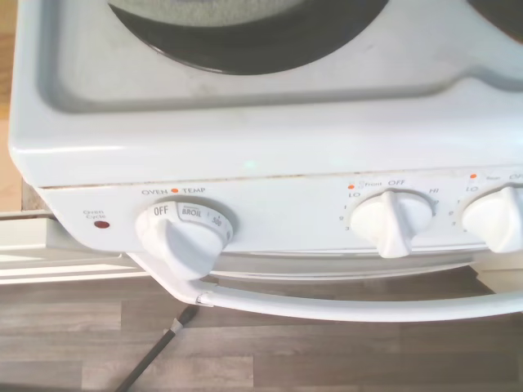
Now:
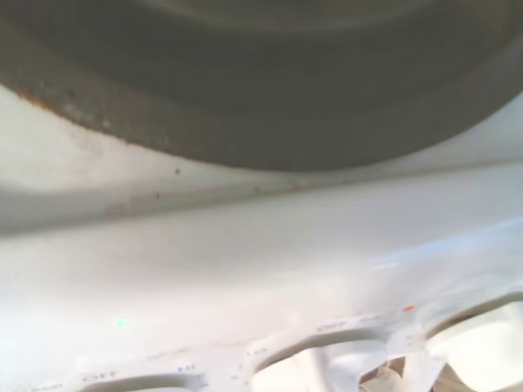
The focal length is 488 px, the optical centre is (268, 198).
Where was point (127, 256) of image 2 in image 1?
out of view
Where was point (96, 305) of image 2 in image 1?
out of view
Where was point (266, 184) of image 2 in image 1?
out of view
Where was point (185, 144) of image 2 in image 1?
out of view
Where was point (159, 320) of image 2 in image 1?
out of view
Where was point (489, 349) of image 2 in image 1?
out of view
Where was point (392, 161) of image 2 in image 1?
out of view
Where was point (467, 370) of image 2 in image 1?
out of view
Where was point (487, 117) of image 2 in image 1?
out of view
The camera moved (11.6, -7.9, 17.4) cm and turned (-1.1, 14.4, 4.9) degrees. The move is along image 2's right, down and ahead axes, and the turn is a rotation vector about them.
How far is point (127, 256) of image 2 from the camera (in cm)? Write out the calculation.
Same point in image 1: out of view, so can't triangulate
Depth ≈ 11.4 cm
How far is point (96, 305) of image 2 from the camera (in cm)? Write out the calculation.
Same point in image 1: out of view, so can't triangulate
Depth ≈ 11.4 cm
